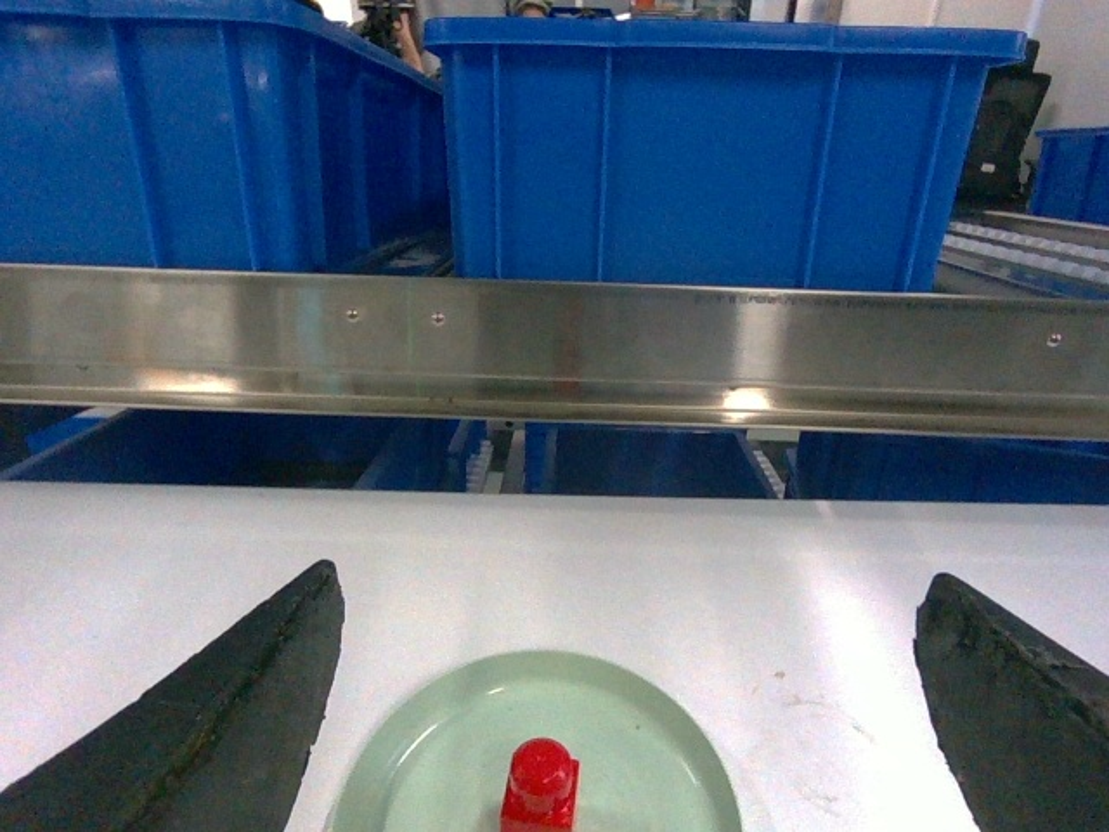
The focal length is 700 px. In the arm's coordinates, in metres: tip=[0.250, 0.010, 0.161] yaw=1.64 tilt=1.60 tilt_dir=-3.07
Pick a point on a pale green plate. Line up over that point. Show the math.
Pale green plate: pixel (434, 763)
Going straight down, the gripper lands: below the picture
Gap right in the picture ~ -0.072 m
Gap up in the picture ~ 0.147 m
Picture right, in the arm's axes = (cos(yaw), sin(yaw)) = (cos(1.64), sin(1.64)) = (-0.069, 0.998)
Picture up, in the arm's axes = (-sin(yaw), cos(yaw)) = (-0.998, -0.069)
Move = gap right * picture right + gap up * picture up = -0.072 * (-0.069, 0.998) + 0.147 * (-0.998, -0.069) = (-0.142, -0.082) m
New position = tip + move = (0.250, 0.010) + (-0.142, -0.082) = (0.108, -0.072) m
Length of the move = sqrt((-0.142)**2 + (-0.082)**2) = 0.164 m
Already lined up (within 0.02 m)? 0.164 >= 0.02, so no
